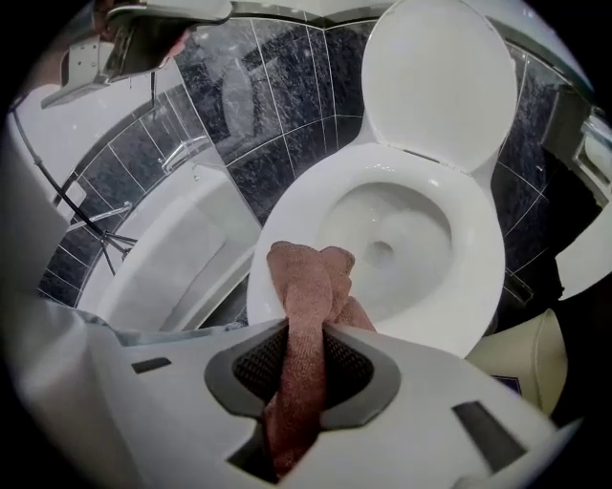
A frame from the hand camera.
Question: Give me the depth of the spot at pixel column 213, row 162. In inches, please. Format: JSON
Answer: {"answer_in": 14.9}

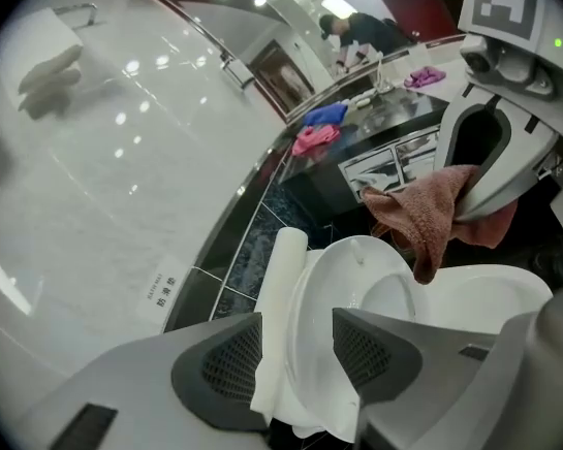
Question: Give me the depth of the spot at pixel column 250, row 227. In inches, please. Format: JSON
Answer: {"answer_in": 14.0}

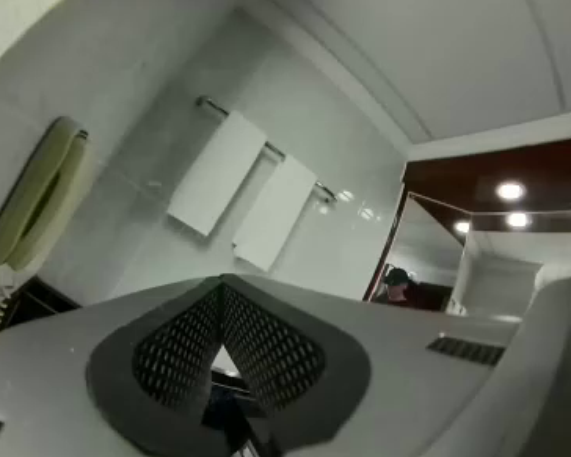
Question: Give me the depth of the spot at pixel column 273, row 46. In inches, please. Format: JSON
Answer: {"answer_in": 29.2}

